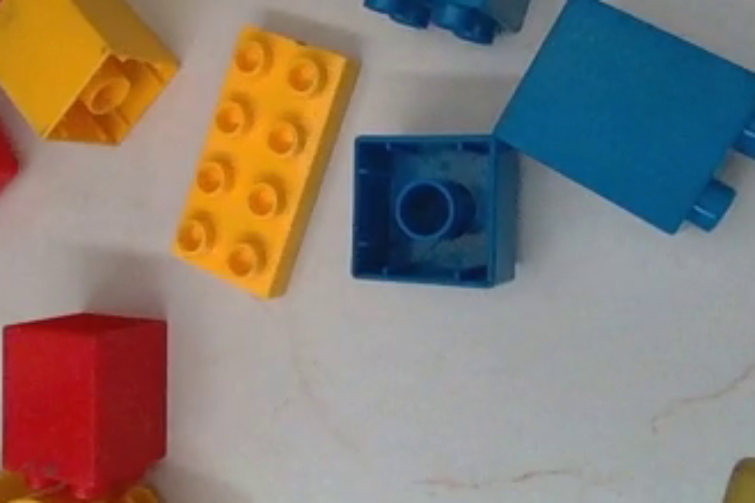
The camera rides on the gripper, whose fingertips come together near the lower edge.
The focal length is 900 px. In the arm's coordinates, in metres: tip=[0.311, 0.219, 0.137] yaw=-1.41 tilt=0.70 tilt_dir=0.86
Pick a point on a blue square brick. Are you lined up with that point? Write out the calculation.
Blue square brick: pixel (433, 195)
Where the gripper would land, going straight down: (532, 351)
Offset right in the picture ≈ -0.019 m
Offset up in the picture ≈ 0.035 m
Picture right, in the arm's axes = (cos(yaw), sin(yaw)) = (cos(-1.41), sin(-1.41)) = (0.160, -0.987)
Picture up, in the arm's axes = (-sin(yaw), cos(yaw)) = (0.987, 0.160)
Move = offset right × picture right + offset up × picture up = -0.019 × (0.160, -0.987) + 0.035 × (0.987, 0.160) = (0.032, 0.024) m
New position = tip + move = (0.311, 0.219) + (0.032, 0.024) = (0.343, 0.243) m
Length of the move = √(0.032² + 0.024²) = 0.040 m
Lined up (within 0.02 m)? 0.040 ≥ 0.02, so no
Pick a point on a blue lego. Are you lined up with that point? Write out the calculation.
Blue lego: pixel (625, 108)
Where the gripper would land, going straight down: (532, 351)
Offset right in the picture ≈ 0.023 m
Offset up in the picture ≈ 0.050 m
Picture right, in the arm's axes = (cos(yaw), sin(yaw)) = (cos(-1.41), sin(-1.41)) = (0.160, -0.987)
Picture up, in the arm's axes = (-sin(yaw), cos(yaw)) = (0.987, 0.160)
Move = offset right × picture right + offset up × picture up = 0.023 × (0.160, -0.987) + 0.050 × (0.987, 0.160) = (0.053, -0.015) m
New position = tip + move = (0.311, 0.219) + (0.053, -0.015) = (0.364, 0.204) m
Length of the move = √(0.053² + (-0.015)²) = 0.055 m
Lined up (within 0.02 m)? 0.055 ≥ 0.02, so no
